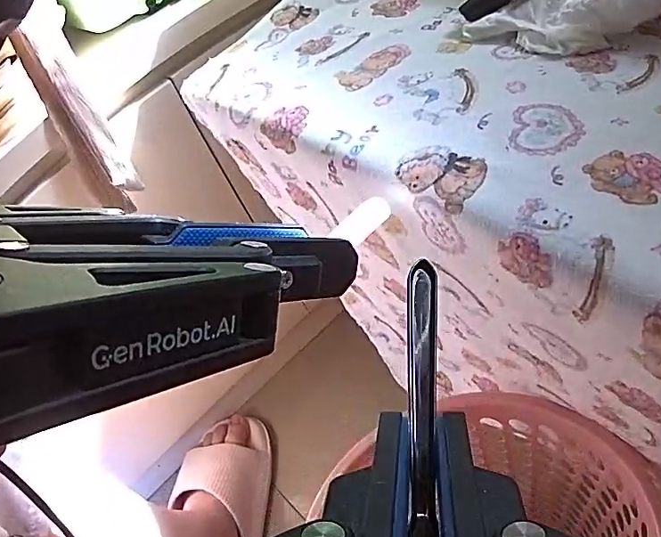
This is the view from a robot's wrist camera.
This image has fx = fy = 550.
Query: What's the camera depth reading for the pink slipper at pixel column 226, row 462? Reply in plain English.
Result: It's roughly 58.1 cm from the lens.
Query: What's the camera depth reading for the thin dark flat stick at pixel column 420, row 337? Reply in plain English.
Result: It's roughly 12.6 cm from the lens.
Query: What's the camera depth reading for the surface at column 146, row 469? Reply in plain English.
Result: It's roughly 62.4 cm from the lens.
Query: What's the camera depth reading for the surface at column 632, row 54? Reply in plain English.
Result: It's roughly 22.9 cm from the lens.
